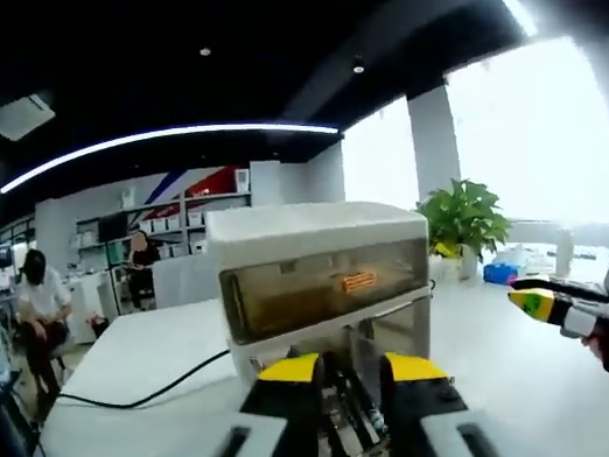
camera to the spot at (x=259, y=368) distance pls
I need it in inches. Roughly is fine.

7 inches

Checking: how far is the spot at (x=483, y=396) from my camera right now? I need it in inches. Roughly is fine.

8 inches

Distance of the potted plant at pixel (x=464, y=218) from the lens? I need it in inches. Roughly is fine.

27 inches

So how far away from us is the spot at (x=251, y=374) in this picture? I need it in inches. Roughly is fine.

7 inches

Out of the spot at (x=515, y=364) and the spot at (x=435, y=187), which one is the farther away?

the spot at (x=435, y=187)

If you measured from the camera, how much farther would the spot at (x=448, y=85) be than the spot at (x=273, y=240)? I need it in inches. Roughly is fine.

74 inches

